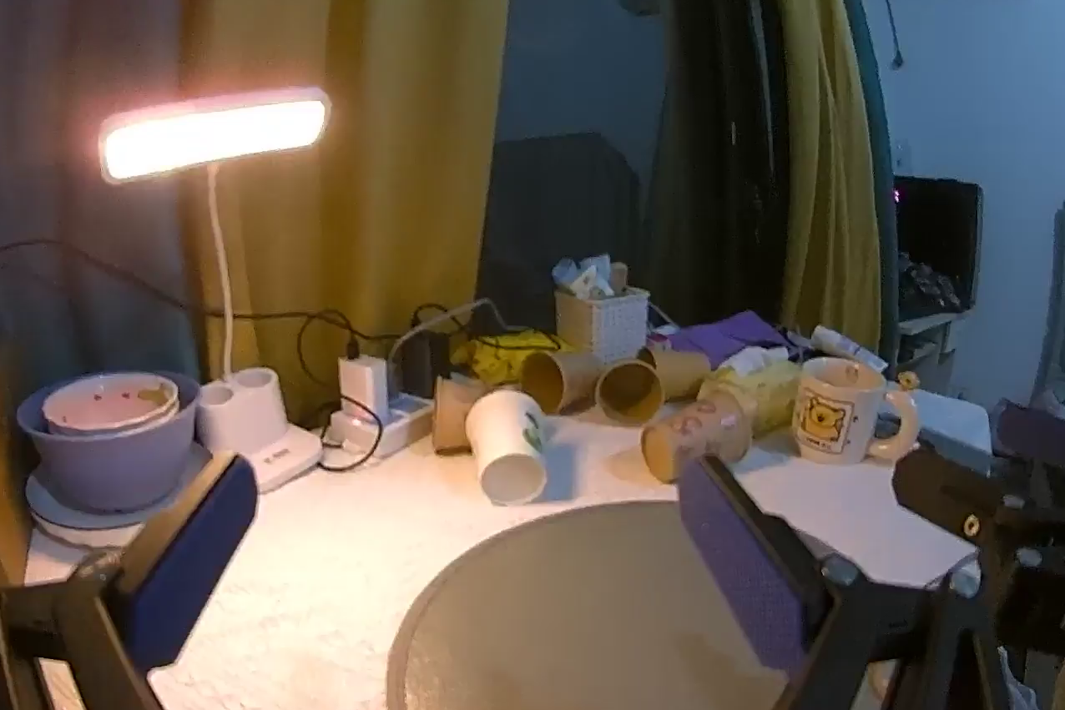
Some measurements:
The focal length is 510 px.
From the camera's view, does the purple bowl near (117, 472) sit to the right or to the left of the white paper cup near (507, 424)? Left
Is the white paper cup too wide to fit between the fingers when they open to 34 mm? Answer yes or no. Yes
